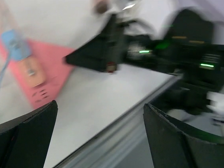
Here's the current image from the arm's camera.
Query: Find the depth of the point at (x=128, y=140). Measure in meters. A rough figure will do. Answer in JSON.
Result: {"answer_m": 0.43}
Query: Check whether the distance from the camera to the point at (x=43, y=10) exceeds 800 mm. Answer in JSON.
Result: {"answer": false}
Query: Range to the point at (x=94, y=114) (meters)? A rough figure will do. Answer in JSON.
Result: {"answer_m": 0.37}
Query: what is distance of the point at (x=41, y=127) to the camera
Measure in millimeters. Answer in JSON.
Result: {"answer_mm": 110}
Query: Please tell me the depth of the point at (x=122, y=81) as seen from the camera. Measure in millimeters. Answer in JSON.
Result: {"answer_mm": 427}
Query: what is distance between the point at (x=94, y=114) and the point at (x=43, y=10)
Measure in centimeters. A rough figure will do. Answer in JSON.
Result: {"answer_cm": 25}
